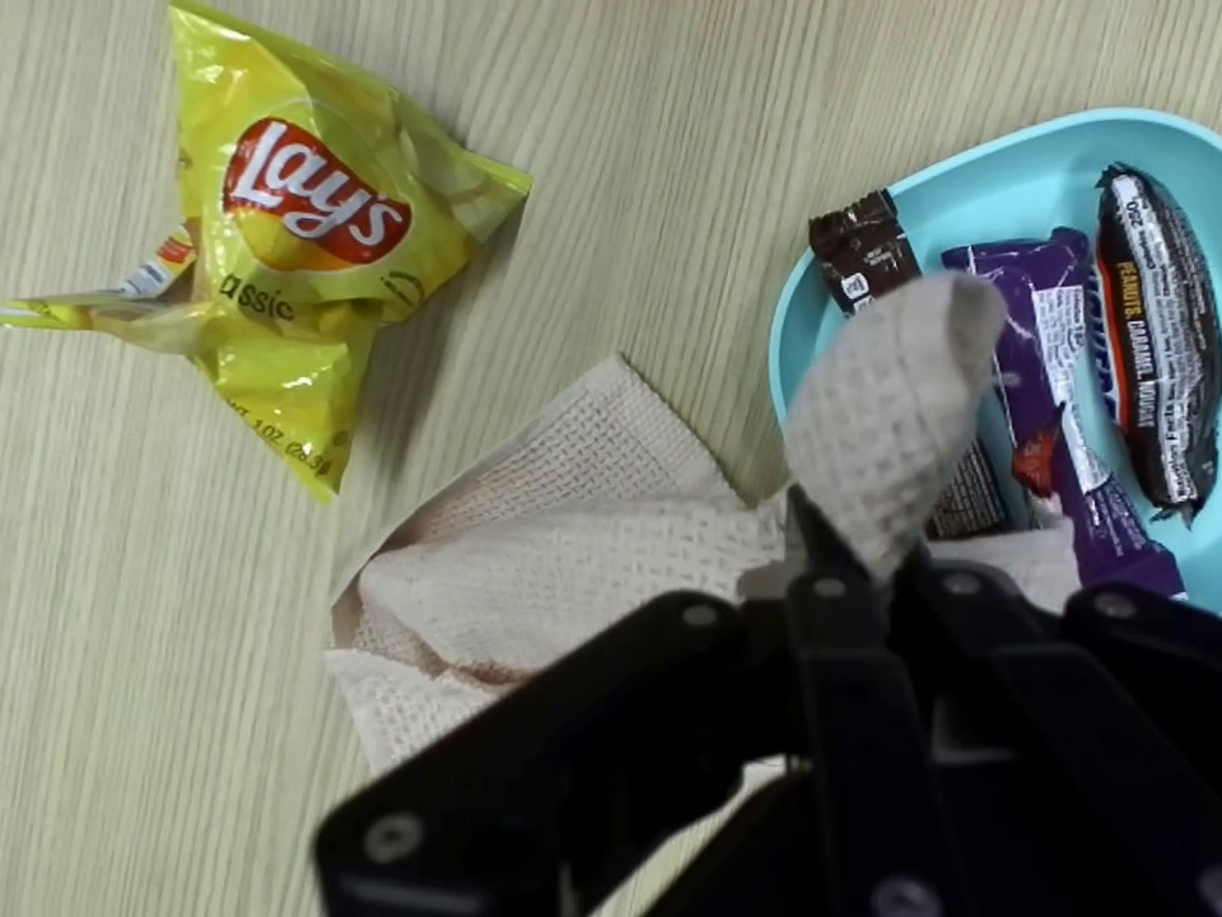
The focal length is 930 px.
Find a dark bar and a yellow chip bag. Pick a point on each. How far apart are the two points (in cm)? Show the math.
Dark bar: pixel (1164, 344), depth ≈ 32.8 cm
Yellow chip bag: pixel (284, 256), depth ≈ 30.3 cm
Offset in the image plane ≈ 30.0 cm
Depth offset = 32.8 - 30.3 = 2.5 cm
Distance = √(offset in the image plane² + depth offset²) = √(30.0² + 2.5²) = 30.1 cm
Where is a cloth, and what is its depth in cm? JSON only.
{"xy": [895, 408], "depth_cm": 14.8}
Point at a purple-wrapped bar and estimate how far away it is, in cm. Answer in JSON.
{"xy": [1034, 344], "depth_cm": 32.6}
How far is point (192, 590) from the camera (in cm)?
38.8
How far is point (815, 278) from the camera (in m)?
0.342
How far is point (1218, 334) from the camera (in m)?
0.323
